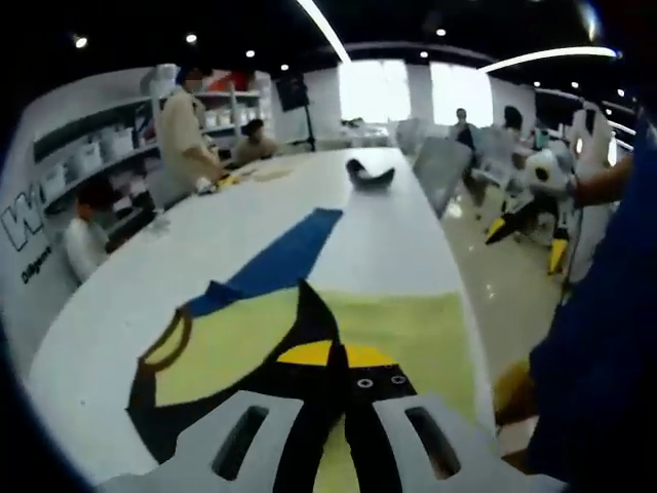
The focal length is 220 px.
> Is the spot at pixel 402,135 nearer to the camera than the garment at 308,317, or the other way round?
The garment at 308,317
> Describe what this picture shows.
A gripper is held over a pale green, blue and black garment on a long table, with several people working around the room.
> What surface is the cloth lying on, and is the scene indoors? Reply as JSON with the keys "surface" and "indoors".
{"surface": "white table", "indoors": true}
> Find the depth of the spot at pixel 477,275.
1.63 metres
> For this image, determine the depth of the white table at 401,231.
0.47 metres
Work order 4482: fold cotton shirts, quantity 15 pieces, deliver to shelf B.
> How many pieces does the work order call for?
The work order calls for 15 pieces.
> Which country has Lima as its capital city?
Lima is the capital of Peru.
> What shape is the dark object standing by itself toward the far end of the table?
It is curved, with its ends turned upward.
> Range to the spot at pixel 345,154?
1.39 metres
